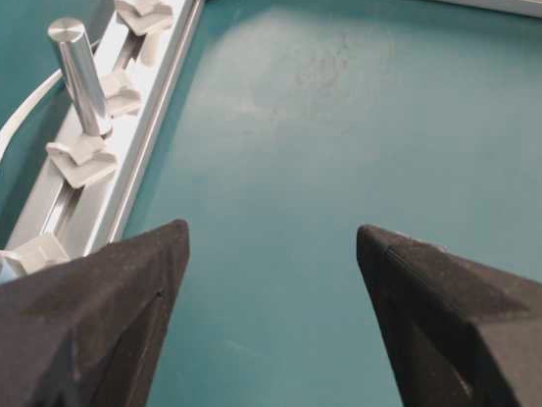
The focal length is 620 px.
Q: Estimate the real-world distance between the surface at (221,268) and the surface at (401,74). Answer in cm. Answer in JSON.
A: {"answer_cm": 13.5}
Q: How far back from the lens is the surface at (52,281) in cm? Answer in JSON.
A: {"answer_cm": 11.0}
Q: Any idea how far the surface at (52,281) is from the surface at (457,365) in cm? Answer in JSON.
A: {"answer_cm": 7.0}
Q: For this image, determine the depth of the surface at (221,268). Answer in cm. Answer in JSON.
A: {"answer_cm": 24.9}
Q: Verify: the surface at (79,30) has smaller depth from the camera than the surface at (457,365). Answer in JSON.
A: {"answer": false}
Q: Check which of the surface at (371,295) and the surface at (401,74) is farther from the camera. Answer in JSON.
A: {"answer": "surface at (401,74)"}
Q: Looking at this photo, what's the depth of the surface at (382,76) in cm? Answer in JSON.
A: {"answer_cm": 30.5}
